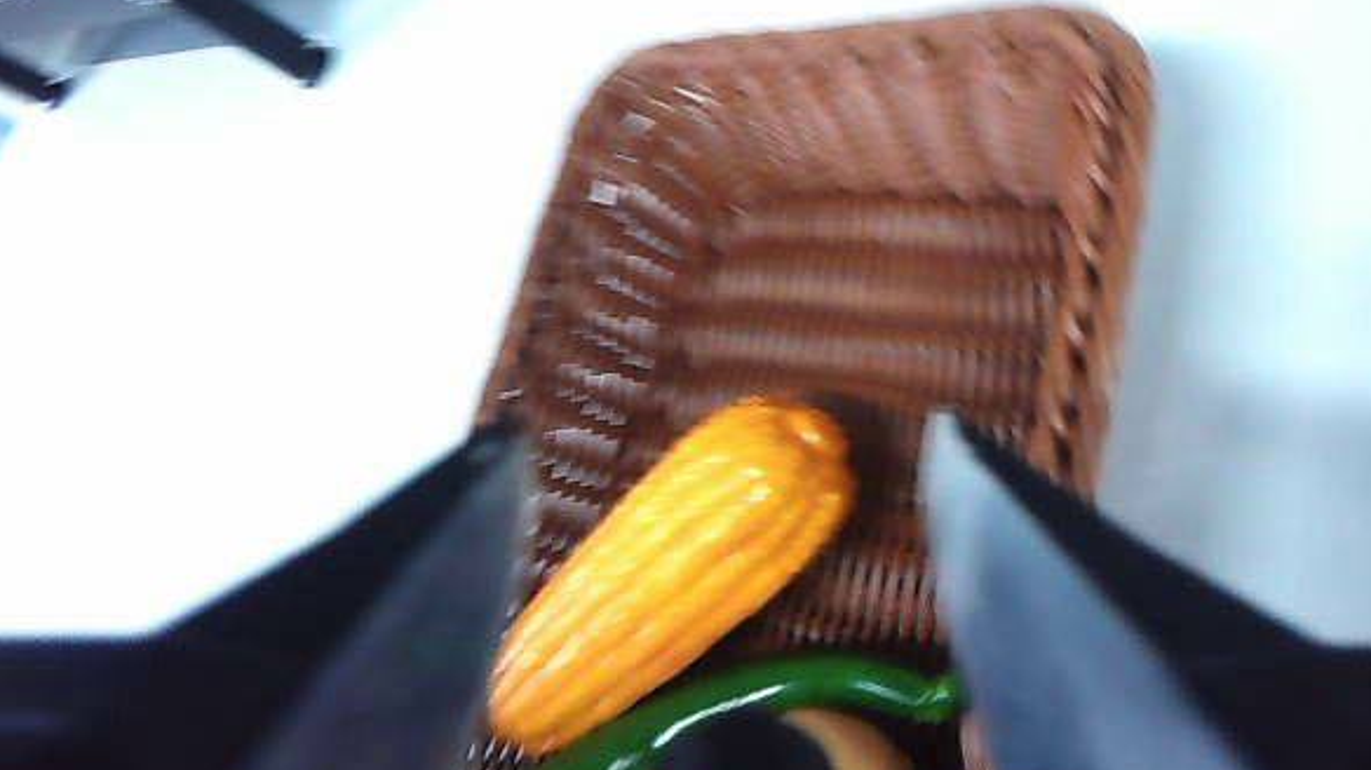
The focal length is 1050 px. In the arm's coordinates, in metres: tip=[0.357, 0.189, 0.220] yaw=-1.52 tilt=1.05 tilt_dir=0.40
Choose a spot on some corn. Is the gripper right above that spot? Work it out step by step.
Corn: at (740, 505)
Spot straight below the gripper: (1126, 726)
Gap right in the image ≈ -0.074 m
Gap up in the image ≈ 0.049 m
Image right, in the arm's axes = (cos(yaw), sin(yaw)) = (cos(-1.52), sin(-1.52)) = (0.051, -0.999)
Image up, in the arm's axes = (-sin(yaw), cos(yaw)) = (0.999, 0.051)
Move = gap right * image right + gap up * image up = -0.074 * (0.051, -0.999) + 0.049 * (0.999, 0.051) = (0.045, 0.076) m
New position = tip + move = (0.357, 0.189) + (0.045, 0.076) = (0.402, 0.265) m
Distance to move = sqrt(0.045^2 + 0.076^2) = 0.088 m
Lined up (within 0.02 m)? 0.088 >= 0.02, so no
